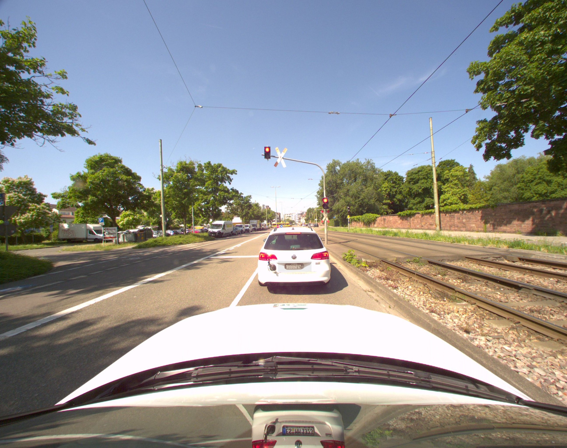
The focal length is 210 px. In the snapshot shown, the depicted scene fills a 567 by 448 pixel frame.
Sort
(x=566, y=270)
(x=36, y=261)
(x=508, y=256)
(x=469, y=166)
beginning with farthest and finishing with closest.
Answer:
1. (x=469, y=166)
2. (x=36, y=261)
3. (x=508, y=256)
4. (x=566, y=270)

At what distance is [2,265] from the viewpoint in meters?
8.11

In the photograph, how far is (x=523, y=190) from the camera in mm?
51947

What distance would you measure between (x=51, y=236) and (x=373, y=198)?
215 ft

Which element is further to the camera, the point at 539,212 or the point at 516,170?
the point at 516,170

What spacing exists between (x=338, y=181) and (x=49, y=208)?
53.6m

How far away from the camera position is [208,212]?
119 ft

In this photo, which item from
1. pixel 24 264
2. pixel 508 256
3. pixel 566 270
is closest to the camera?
pixel 566 270

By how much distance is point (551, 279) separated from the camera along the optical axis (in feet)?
16.4

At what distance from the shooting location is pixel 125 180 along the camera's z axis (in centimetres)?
2176

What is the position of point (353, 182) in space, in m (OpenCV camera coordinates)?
(16.38, -9.94, 52.92)

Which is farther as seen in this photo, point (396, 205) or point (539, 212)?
point (396, 205)

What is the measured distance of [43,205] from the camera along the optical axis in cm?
2955

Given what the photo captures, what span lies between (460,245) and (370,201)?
39900 mm

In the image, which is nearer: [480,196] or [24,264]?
[24,264]

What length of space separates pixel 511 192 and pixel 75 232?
101 meters

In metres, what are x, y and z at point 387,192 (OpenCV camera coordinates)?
(34.32, -10.33, 72.53)

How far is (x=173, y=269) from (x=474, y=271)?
9099mm

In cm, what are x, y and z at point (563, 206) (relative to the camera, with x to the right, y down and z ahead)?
(1468, -83, 1127)

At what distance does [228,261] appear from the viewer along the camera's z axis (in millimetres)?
8842

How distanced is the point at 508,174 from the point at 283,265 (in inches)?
3292

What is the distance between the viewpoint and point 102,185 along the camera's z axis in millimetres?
21098

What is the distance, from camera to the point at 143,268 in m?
8.19
